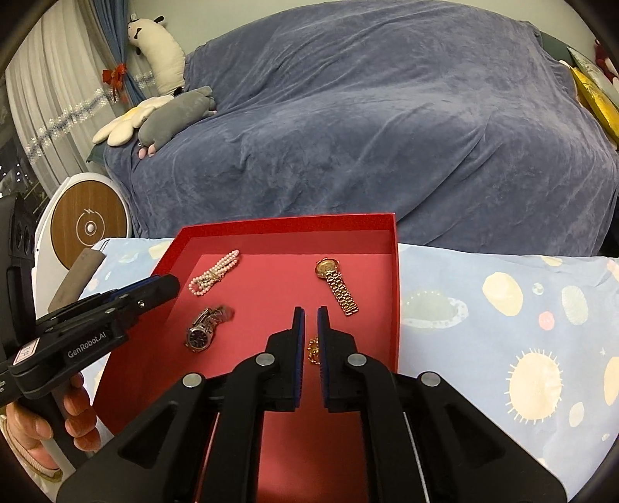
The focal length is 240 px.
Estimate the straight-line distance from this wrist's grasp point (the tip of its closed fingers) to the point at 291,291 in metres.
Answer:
0.093

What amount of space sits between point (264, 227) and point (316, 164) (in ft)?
1.452

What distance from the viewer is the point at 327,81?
750 millimetres

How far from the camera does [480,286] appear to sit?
17.4cm

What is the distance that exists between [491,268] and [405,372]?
0.133 metres

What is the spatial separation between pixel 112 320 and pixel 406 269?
225 millimetres

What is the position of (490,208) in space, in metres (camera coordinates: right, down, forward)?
(0.486, -0.114, 0.498)

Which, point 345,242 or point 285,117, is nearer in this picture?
point 345,242

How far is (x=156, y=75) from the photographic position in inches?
42.22

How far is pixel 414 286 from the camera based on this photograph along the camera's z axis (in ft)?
0.634

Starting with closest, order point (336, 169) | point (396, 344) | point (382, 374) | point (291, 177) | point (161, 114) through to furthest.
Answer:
1. point (382, 374)
2. point (396, 344)
3. point (336, 169)
4. point (291, 177)
5. point (161, 114)

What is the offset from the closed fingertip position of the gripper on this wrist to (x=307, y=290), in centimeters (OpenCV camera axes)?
(-0.3, 0.0, 8.8)

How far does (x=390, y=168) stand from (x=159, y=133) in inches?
38.14

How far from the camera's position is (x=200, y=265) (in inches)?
10.85

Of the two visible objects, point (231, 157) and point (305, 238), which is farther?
point (231, 157)

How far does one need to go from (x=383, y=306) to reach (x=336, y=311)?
4.0 centimetres

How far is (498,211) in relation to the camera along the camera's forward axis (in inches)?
19.32

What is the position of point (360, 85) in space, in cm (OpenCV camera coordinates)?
(18.4, -60.3, 70.0)

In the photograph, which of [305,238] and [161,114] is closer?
[305,238]

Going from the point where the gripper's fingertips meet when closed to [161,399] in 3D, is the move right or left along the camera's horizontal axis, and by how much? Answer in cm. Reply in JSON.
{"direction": "left", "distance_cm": 4.8}

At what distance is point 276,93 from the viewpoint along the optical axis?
840mm

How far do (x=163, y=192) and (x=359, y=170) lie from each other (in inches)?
31.15

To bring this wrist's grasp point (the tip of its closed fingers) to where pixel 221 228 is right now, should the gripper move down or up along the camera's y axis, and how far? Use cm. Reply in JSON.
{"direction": "up", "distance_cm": 6.2}

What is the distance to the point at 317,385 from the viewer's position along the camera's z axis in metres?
0.156

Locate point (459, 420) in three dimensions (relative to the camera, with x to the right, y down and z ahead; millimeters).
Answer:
(44, 50, 47)

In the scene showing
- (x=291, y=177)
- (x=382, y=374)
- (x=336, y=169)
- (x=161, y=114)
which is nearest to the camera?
(x=382, y=374)

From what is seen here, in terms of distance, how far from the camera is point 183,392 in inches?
2.29
